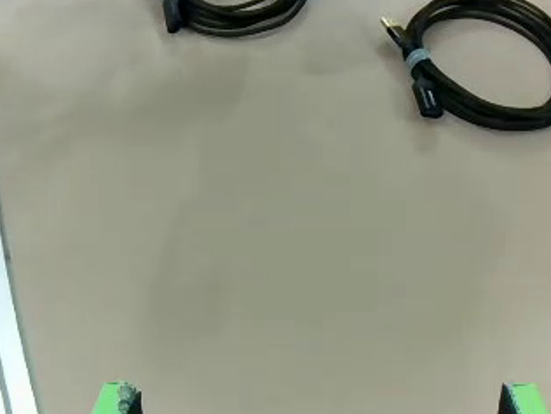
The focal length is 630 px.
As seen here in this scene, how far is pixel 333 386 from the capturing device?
370 mm

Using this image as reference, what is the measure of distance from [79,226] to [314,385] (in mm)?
195

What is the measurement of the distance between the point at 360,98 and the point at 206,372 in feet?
0.774

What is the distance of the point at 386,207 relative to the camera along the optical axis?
0.430 metres

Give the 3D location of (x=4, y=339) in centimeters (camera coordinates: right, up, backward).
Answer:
(-24.9, -11.8, -53.2)

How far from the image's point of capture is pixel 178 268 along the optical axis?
41.0cm

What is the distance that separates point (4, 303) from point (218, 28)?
316 mm

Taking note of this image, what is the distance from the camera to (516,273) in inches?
15.91

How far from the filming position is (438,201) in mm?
431

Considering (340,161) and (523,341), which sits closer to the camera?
(523,341)

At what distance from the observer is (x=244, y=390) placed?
1.214 ft

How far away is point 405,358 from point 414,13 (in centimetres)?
30.4

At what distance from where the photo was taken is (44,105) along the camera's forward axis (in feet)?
1.578

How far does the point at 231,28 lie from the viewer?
50.8 cm

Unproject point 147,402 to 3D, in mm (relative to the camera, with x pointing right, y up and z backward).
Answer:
(-79, -118, -367)

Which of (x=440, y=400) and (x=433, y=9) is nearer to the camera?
(x=440, y=400)

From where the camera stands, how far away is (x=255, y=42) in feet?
1.666

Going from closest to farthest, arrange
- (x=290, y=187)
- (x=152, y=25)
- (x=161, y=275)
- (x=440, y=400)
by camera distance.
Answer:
(x=440, y=400), (x=161, y=275), (x=290, y=187), (x=152, y=25)

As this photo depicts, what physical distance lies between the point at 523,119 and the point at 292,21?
0.207 metres

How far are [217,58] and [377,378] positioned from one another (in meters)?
0.281

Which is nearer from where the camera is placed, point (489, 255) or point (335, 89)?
point (489, 255)

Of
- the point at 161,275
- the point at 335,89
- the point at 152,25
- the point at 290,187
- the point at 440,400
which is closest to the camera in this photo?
the point at 440,400

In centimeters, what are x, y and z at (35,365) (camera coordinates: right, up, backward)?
(-15.5, -10.1, -37.8)
